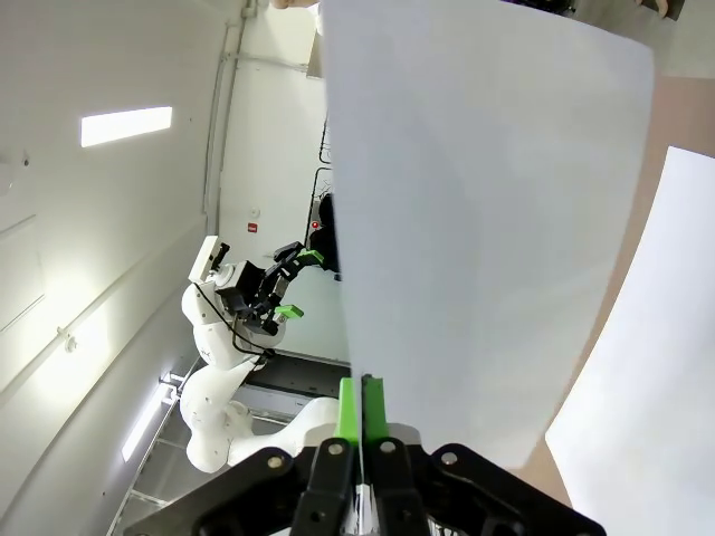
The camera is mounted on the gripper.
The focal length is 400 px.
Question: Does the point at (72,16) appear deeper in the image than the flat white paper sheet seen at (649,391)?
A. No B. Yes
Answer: B

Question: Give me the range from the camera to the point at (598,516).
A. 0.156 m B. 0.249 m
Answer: B

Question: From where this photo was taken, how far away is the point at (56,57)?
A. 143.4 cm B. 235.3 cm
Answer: A

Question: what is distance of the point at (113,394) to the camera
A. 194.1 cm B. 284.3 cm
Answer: B

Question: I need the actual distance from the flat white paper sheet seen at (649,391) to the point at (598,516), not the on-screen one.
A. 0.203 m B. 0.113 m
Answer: B

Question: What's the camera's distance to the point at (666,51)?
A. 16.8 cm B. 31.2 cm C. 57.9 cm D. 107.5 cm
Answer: D

